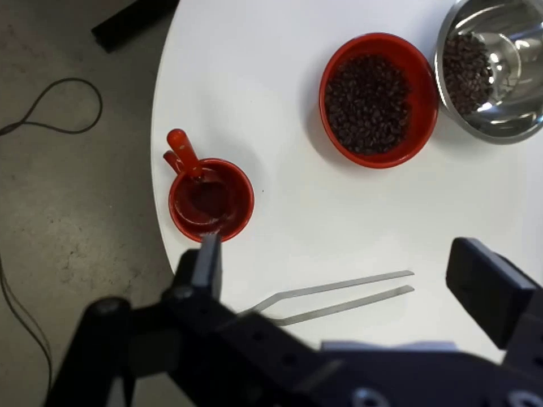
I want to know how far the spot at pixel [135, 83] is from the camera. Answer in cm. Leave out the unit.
116.3
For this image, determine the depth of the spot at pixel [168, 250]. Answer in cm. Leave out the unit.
50.2
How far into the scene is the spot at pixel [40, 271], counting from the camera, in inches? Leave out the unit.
45.5
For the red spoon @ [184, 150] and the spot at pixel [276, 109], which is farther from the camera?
spot at pixel [276, 109]
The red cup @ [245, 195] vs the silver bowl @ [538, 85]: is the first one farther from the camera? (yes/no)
no
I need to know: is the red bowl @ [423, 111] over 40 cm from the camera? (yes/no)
yes
